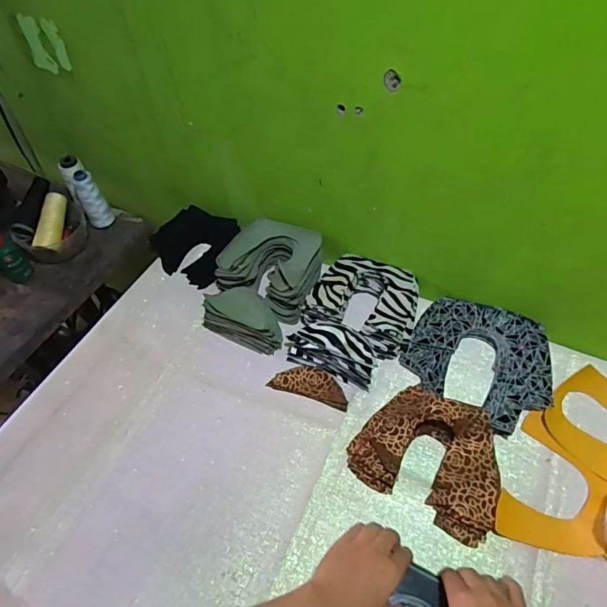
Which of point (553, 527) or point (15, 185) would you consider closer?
point (553, 527)

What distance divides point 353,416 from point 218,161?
0.460 metres

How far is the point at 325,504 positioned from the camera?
552mm

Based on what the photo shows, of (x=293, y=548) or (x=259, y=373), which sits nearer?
(x=293, y=548)

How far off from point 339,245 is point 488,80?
333mm

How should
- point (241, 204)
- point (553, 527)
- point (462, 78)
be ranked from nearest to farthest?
point (462, 78) → point (553, 527) → point (241, 204)

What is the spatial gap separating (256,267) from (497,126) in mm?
416

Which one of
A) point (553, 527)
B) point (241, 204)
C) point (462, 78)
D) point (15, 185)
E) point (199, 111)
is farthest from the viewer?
point (15, 185)

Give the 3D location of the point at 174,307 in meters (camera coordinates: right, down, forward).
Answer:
(-0.213, 0.007, 0.738)

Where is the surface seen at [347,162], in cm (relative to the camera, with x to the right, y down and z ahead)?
(6.1, -19.3, 61.1)

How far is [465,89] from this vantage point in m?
0.472

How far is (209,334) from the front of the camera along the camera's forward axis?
71.3 cm

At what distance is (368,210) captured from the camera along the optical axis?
2.175 ft

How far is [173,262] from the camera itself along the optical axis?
797 mm

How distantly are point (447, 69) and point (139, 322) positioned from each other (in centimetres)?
55.9

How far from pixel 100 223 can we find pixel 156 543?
23.53 inches

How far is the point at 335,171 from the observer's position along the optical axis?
63.2cm

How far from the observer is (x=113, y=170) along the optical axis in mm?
932

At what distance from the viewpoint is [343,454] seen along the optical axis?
0.582 meters

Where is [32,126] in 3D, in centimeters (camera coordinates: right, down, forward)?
(-56.3, -36.8, 92.8)

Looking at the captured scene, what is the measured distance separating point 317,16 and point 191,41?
19.3 centimetres

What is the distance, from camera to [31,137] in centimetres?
93.5
